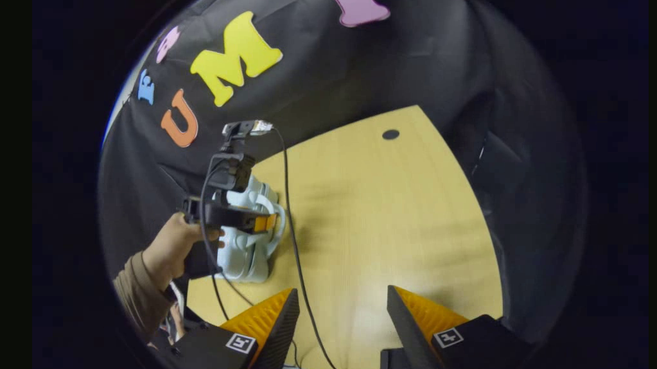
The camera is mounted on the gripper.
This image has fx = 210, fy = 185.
- please estimate depth for the surface at 415,228
Report lengths in cm. A rough figure will do.
= 37
- If I'm looking through this camera, how far away is the surface at 292,58, in cm? A rough figure will do.
= 53
- Which one is less deep in the scene, the surface at 453,228 or the surface at 465,273?
= surface at 465,273
- Tell me the distance from the viewpoint to the surface at 428,151. Report lengths in cm. A rough figure will do.
= 49
